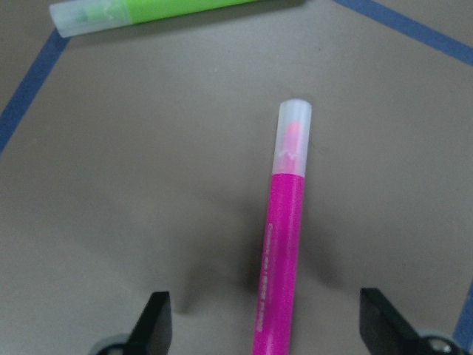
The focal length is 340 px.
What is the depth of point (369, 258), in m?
0.16
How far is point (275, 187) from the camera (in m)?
0.16
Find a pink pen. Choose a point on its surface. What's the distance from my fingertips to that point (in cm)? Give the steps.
Where the fingertips would meet: pixel (263, 301), depth ~ 16.0 cm
Pink pen: pixel (276, 290), depth ~ 15.0 cm
Forward = object depth - fingertip depth = 15.0 - 16.0 = -1.0 cm
Right of the fingertips ~ 0.5 cm
Down from the fingertips ~ -0.8 cm
Straight-line distance = sqrt(forward**2 + right**2 + down**2) = sqrt((-1.0)**2 + 0.5**2 + (-0.8)**2) = 1.4 cm
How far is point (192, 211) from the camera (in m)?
0.16
